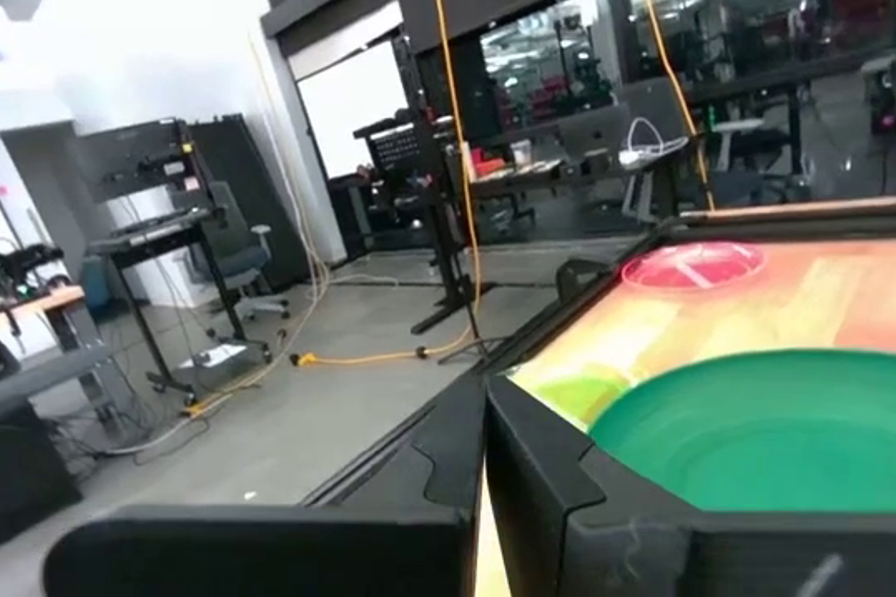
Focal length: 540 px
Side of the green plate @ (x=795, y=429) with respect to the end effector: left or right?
right

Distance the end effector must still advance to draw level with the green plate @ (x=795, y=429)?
around 203 millimeters

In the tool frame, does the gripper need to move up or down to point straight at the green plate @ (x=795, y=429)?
down

